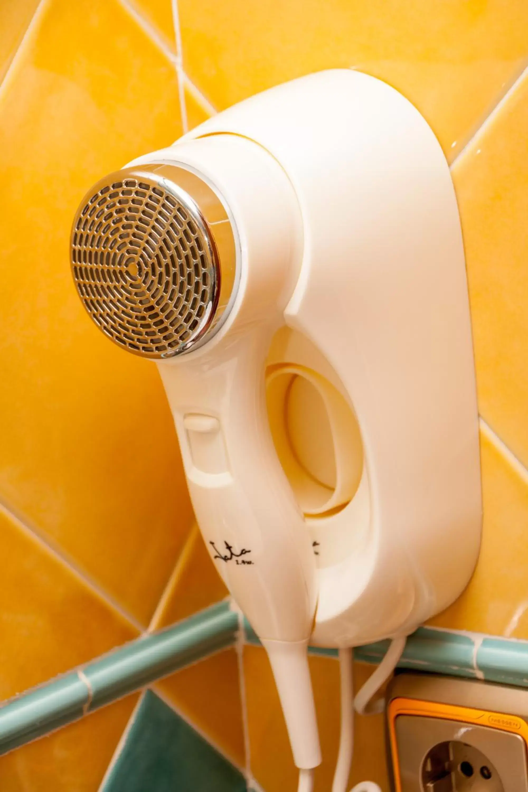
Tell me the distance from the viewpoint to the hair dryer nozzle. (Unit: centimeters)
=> 38.4 cm
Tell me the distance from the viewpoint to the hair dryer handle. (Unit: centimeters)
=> 43.0 cm
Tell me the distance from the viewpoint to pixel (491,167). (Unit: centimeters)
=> 43.5 cm
